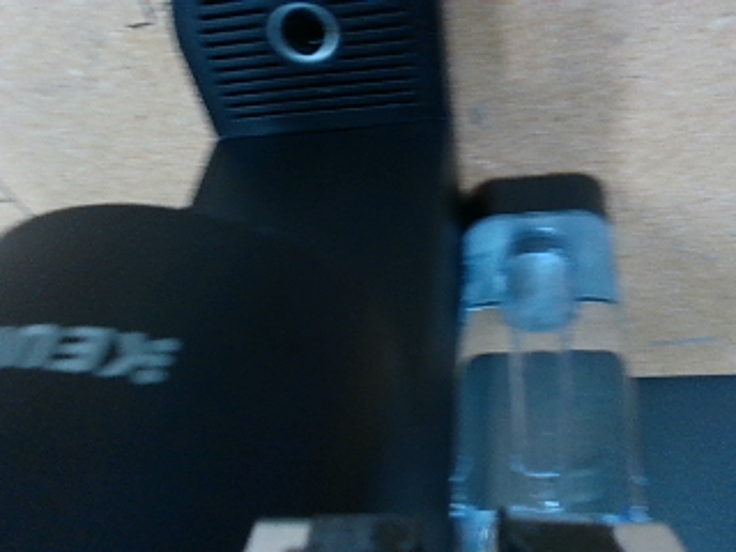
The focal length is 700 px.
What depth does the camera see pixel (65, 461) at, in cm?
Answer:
The depth is 11.7 cm.
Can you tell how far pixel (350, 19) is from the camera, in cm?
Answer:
Somewhere near 30.0 cm.
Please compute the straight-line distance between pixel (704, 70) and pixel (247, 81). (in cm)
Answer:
Approximately 21.4 cm.
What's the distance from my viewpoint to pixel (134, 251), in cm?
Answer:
Depth: 14.6 cm.
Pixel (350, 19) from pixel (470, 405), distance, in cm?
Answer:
The distance is about 17.8 cm.
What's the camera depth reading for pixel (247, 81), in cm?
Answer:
About 32.8 cm.
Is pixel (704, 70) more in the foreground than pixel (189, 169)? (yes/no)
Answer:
Yes
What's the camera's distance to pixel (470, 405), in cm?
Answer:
It's about 32.3 cm away.
